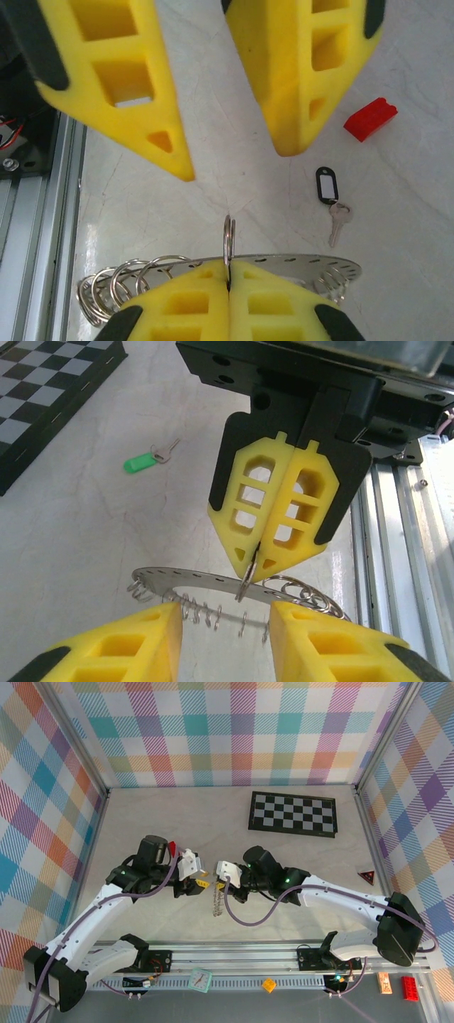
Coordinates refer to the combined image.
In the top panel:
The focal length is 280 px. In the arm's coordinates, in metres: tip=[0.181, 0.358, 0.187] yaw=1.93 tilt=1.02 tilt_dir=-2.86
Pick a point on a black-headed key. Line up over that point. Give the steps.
Black-headed key: pixel (327, 187)
Where the gripper would land: (203, 317)
Offset right in the picture ≈ 0.133 m
Offset up in the picture ≈ 0.129 m
Picture right, in the arm's axes = (cos(yaw), sin(yaw)) = (cos(1.93), sin(1.93)) = (-0.352, 0.936)
Picture up, in the arm's axes = (-sin(yaw), cos(yaw)) = (-0.936, -0.352)
Move = offset right · picture right + offset up · picture up = 0.133 · (-0.352, 0.936) + 0.129 · (-0.936, -0.352) = (-0.168, 0.079) m
New position = tip + move = (0.181, 0.358) + (-0.168, 0.079) = (0.013, 0.437) m
Distance to move = √((-0.168)² + 0.079²) = 0.186 m
Lined up to begin with (within 0.02 m)? 0.186 ≥ 0.02, so no
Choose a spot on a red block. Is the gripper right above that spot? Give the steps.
Red block: pixel (370, 119)
Where the gripper would land: (203, 317)
Offset right in the picture ≈ 0.199 m
Offset up in the picture ≈ 0.217 m
Picture right, in the arm's axes = (cos(yaw), sin(yaw)) = (cos(1.93), sin(1.93)) = (-0.352, 0.936)
Picture up, in the arm's axes = (-sin(yaw), cos(yaw)) = (-0.936, -0.352)
Move = offset right · picture right + offset up · picture up = 0.199 · (-0.352, 0.936) + 0.217 · (-0.936, -0.352) = (-0.273, 0.110) m
New position = tip + move = (0.181, 0.358) + (-0.273, 0.110) = (-0.092, 0.468) m
Distance to move = √((-0.273)² + 0.110²) = 0.294 m
Lined up (within 0.02 m)? 0.294 ≥ 0.02, so no
